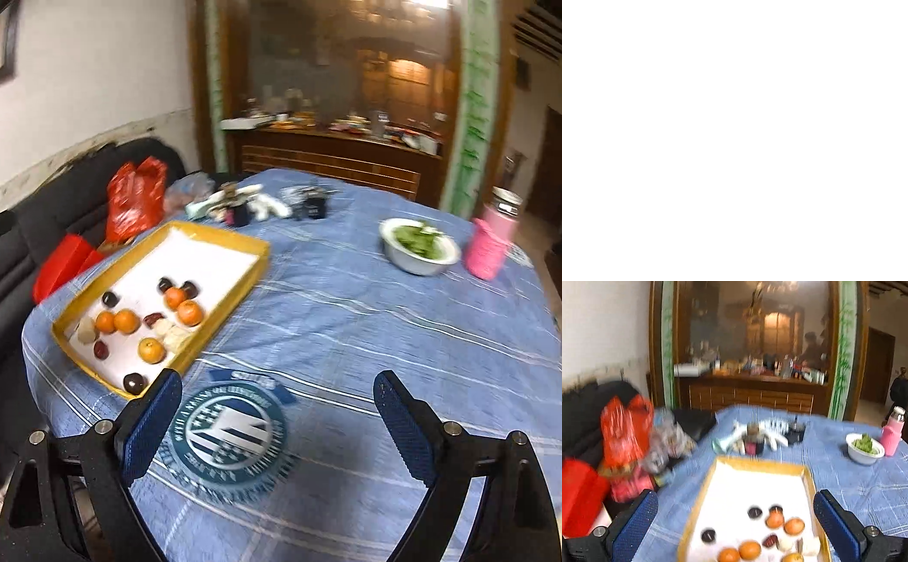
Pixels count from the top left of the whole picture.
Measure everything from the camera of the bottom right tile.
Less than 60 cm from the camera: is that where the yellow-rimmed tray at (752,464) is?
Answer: yes
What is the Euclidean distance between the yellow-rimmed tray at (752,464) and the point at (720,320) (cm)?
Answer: 136.6 cm
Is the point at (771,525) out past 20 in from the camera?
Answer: no
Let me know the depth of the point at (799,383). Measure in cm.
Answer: Estimated at 128.8 cm.
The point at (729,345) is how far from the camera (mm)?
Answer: About 1482 mm from the camera.
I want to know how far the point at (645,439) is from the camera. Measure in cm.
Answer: Depth: 81.7 cm.
